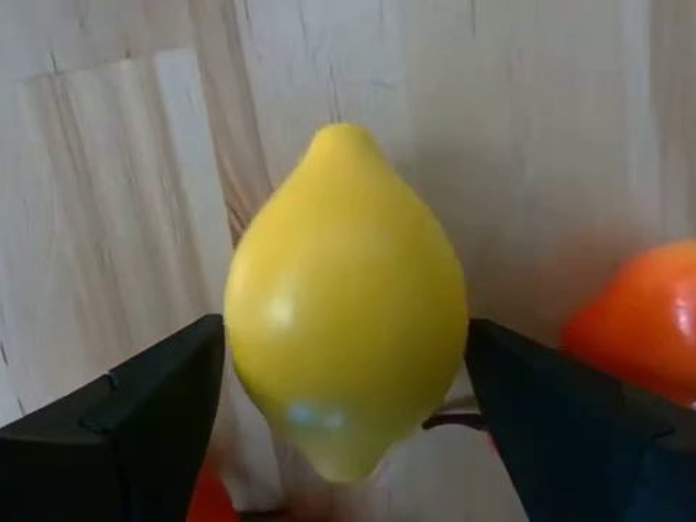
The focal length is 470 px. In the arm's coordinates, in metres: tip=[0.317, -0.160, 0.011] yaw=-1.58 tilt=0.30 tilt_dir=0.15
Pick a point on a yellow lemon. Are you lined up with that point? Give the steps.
Yellow lemon: at (345, 303)
Where the gripper would land: (348, 346)
Error right in the picture ≈ -0.002 m
Error up in the picture ≈ 0.014 m
Picture right, in the arm's axes = (cos(yaw), sin(yaw)) = (cos(-1.58), sin(-1.58)) = (-0.009, -1.000)
Picture up, in the arm's axes = (-sin(yaw), cos(yaw)) = (1.000, -0.009)
Move = error right × picture right + error up × picture up = -0.002 × (-0.009, -1.000) + 0.014 × (1.000, -0.009) = (0.014, 0.002) m
Target = tip + move = (0.317, -0.160) + (0.014, 0.002) = (0.331, -0.158) m
Length of the move = √(0.014² + 0.002²) = 0.014 m
Lined up (within 0.02 m)? 0.014 < 0.02, so yes
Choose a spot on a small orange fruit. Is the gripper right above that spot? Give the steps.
Small orange fruit: at (679, 319)
Where the gripper would land: (348, 346)
Error right in the picture ≈ 0.059 m
Error up in the picture ≈ 0.010 m
Picture right, in the arm's axes = (cos(yaw), sin(yaw)) = (cos(-1.58), sin(-1.58)) = (-0.009, -1.000)
Picture up, in the arm's axes = (-sin(yaw), cos(yaw)) = (1.000, -0.009)
Move = error right × picture right + error up × picture up = 0.059 × (-0.009, -1.000) + 0.010 × (1.000, -0.009) = (0.009, -0.059) m
Target = tip + move = (0.317, -0.160) + (0.009, -0.059) = (0.326, -0.219) m
Length of the move = √(0.009² + (-0.059)²) = 0.060 m
Lined up (within 0.02 m)? 0.060 ≥ 0.02, so no
